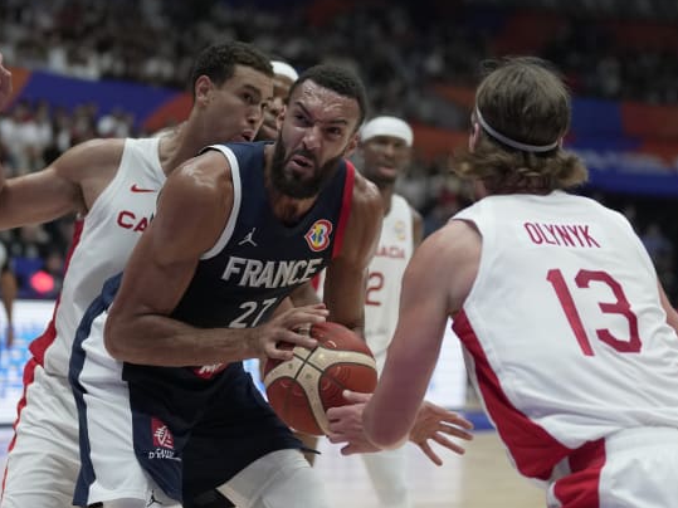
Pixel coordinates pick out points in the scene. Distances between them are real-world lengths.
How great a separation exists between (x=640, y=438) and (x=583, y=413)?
0.13 meters

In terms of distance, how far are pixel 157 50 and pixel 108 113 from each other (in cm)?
326

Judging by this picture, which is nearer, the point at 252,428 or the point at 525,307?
the point at 525,307

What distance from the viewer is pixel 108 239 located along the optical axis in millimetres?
3928

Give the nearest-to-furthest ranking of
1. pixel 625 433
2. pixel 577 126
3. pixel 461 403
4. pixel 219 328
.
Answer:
pixel 625 433 < pixel 219 328 < pixel 461 403 < pixel 577 126

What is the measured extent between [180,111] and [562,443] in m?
16.5

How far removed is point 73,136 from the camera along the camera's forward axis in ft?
50.6

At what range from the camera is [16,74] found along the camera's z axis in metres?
16.6

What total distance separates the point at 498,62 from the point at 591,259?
0.63 meters

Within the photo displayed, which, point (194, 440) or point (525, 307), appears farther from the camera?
point (194, 440)

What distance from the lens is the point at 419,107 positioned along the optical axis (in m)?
23.9

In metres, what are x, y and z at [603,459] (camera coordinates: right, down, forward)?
(0.54, 0.42, 2.50)

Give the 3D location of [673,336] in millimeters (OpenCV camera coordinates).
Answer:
(752, 185, 2741)

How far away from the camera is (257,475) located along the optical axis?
12.0 ft

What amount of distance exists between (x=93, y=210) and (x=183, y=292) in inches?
28.7

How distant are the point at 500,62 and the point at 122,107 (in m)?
15.2

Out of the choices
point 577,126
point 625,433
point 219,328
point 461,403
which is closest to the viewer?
point 625,433

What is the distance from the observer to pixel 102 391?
3.57 meters

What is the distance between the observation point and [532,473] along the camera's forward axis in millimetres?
2641

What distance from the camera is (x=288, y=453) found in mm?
3684

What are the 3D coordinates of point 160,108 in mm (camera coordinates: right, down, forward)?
(-2702, -2198, 18283)

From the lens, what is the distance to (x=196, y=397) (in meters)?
3.66

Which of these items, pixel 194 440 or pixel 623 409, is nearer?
pixel 623 409
